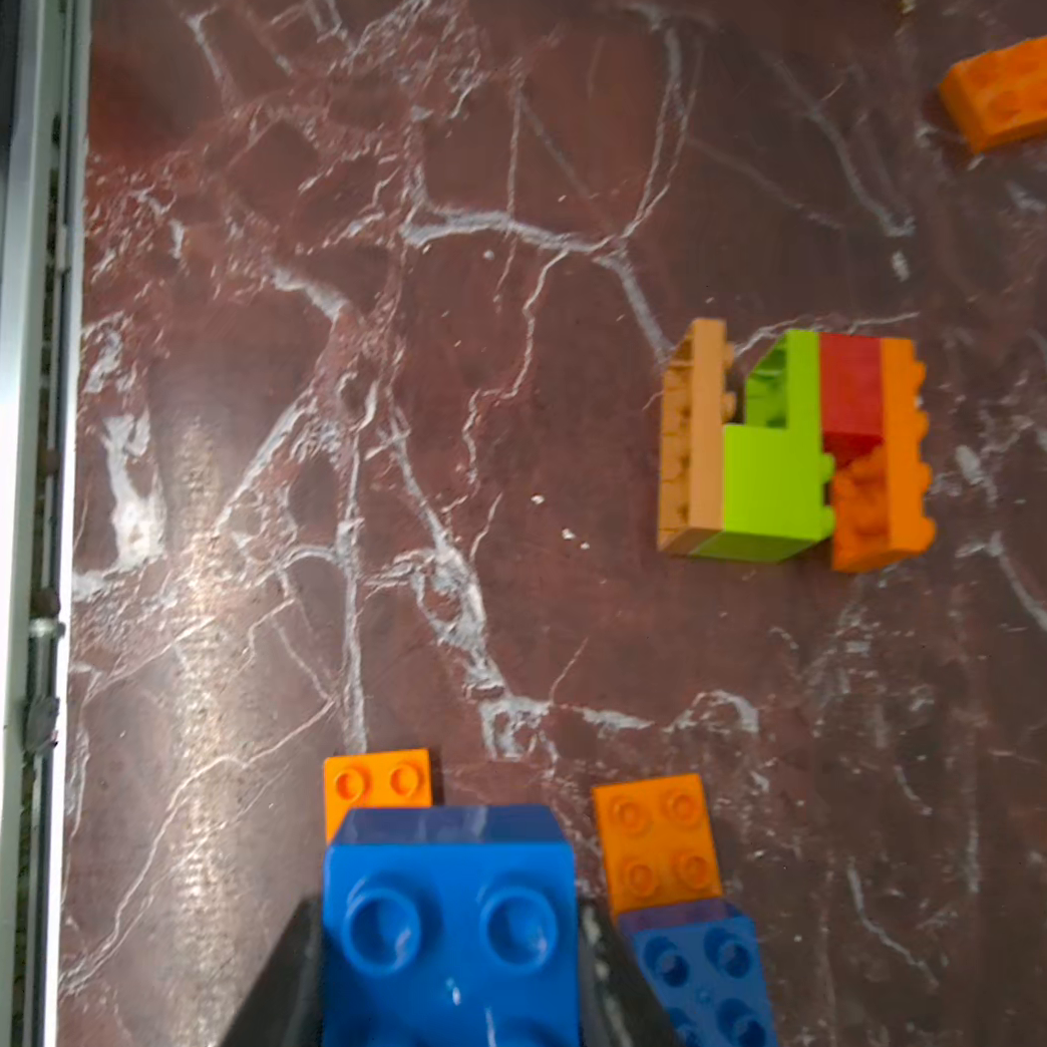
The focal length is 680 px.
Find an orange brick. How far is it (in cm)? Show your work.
Position in the image: (652, 817)
Edges: (603, 851), (711, 832)
Apparent size = √((711 − 603)² + (851 − 832)²) = 110 px
Physical size ≈ 3.3 cm
Depth = focal length × physical size ÷ apparent size = 680 × 3.3 ÷ 110 = 20.4 cm
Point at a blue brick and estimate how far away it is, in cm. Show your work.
Position in the image: (451, 1022)
Edges: (325, 969), (576, 969)
Apparent size = 576 − 325 = 251 px
Physical size ≈ 3.0 cm
Depth = focal length × physical size ÷ apparent size = 680 × 3.0 ÷ 251 = 8.1 cm
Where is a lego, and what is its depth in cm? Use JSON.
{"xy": [1033, 86], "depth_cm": 25.6}
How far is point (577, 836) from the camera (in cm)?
20.9
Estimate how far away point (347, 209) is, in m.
0.260
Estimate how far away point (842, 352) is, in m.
0.210
